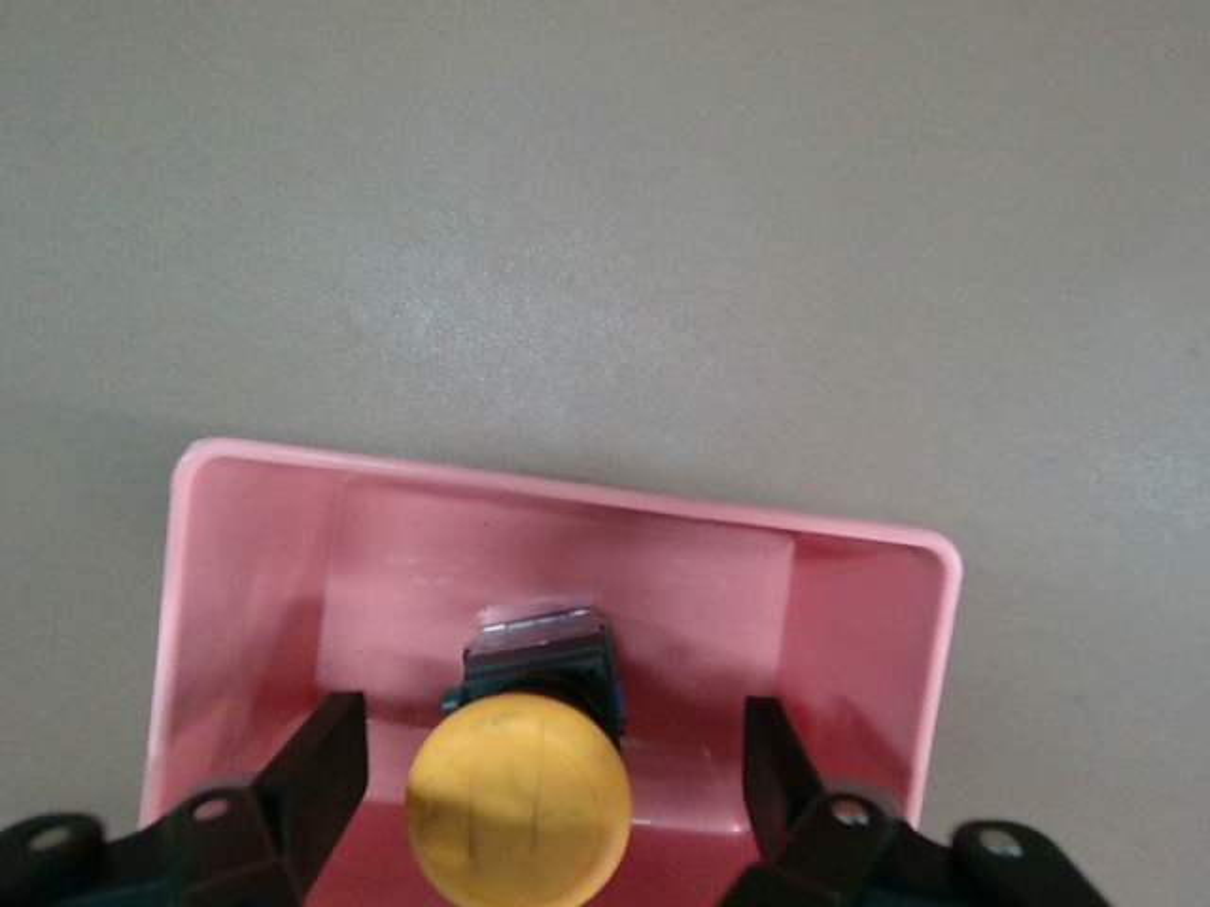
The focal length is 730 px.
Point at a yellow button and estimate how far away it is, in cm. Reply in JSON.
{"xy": [518, 788], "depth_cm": 12.1}
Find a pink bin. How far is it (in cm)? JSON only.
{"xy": [326, 571], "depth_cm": 19.7}
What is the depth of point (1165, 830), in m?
0.223
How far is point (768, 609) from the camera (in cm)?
20.9
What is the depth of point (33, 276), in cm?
18.9
